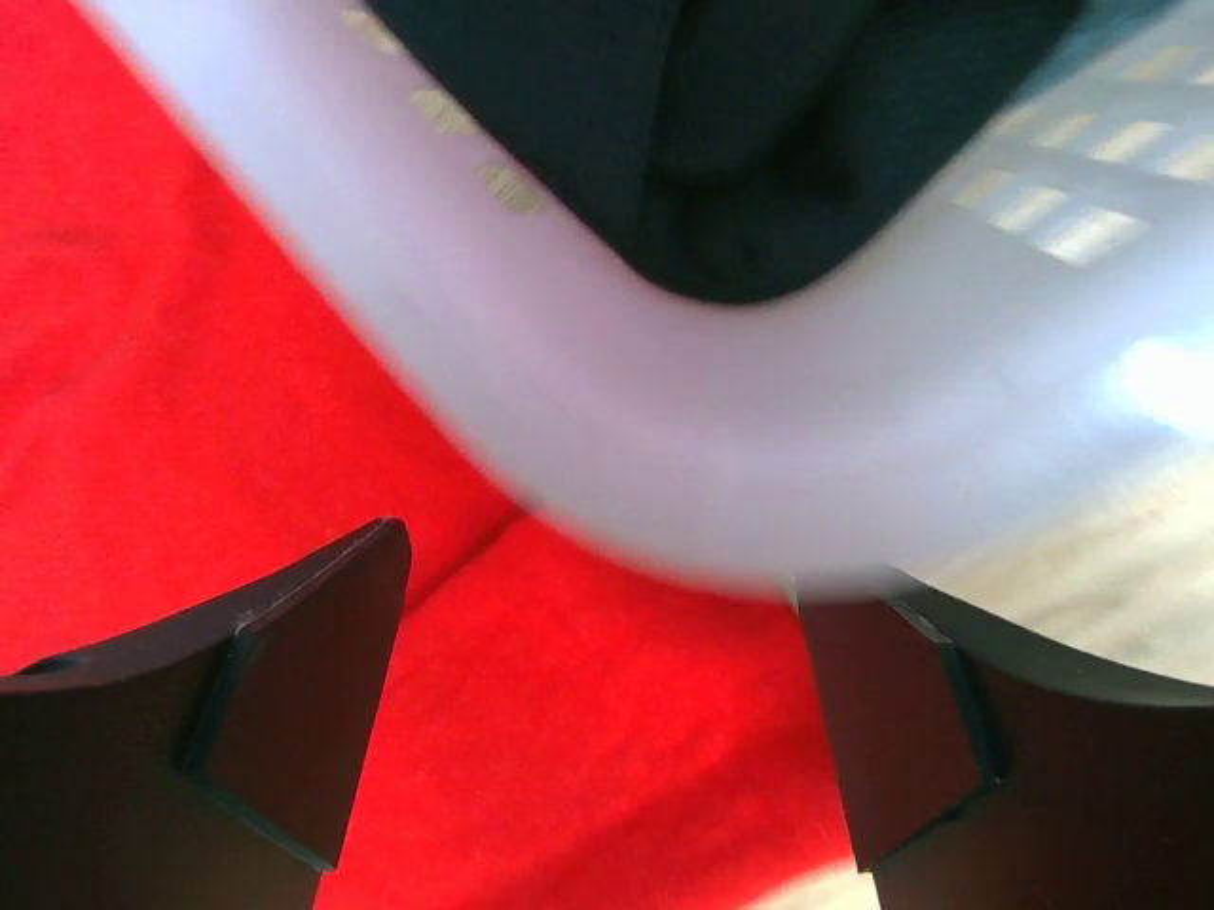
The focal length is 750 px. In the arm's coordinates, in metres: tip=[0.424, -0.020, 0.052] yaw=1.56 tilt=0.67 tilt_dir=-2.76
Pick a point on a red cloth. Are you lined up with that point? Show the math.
Red cloth: pixel (600, 738)
Going straight down, the gripper lands at: (637, 495)
Error right in the picture ≈ -0.009 m
Error up in the picture ≈ -0.072 m
Picture right, in the arm's axes = (cos(yaw), sin(yaw)) = (cos(1.56), sin(1.56)) = (0.011, 1.000)
Picture up, in the arm's axes = (-sin(yaw), cos(yaw)) = (-1.000, 0.011)
Move = error right · picture right + error up · picture up = -0.009 · (0.011, 1.000) + (-0.072) · (-1.000, 0.011) = (0.072, -0.010) m
New position = tip + move = (0.424, -0.020) + (0.072, -0.010) = (0.496, -0.030) m
Length of the move = √(0.072² + (-0.010)²) = 0.073 m
Lined up (within 0.02 m)? 0.073 ≥ 0.02, so no
